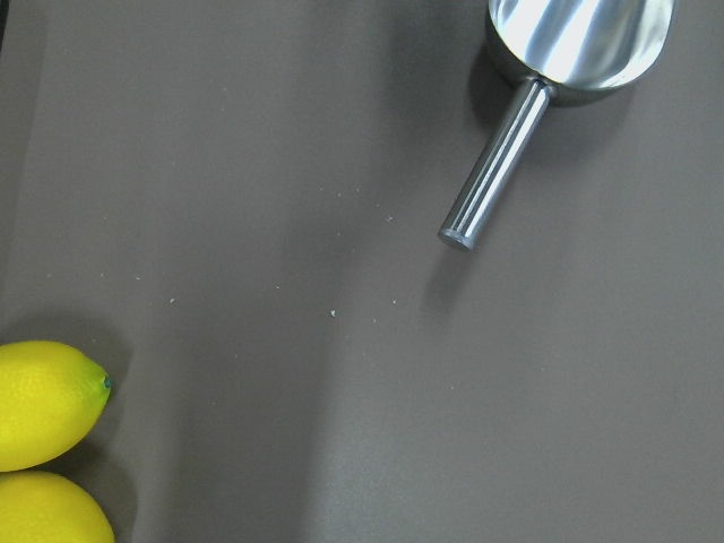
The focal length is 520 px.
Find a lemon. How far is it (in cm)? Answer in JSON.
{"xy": [53, 389], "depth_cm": 27.0}
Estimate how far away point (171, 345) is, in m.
0.316
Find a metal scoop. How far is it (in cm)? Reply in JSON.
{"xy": [569, 51], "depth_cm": 28.4}
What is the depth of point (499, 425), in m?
0.310
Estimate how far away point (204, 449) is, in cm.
31.5
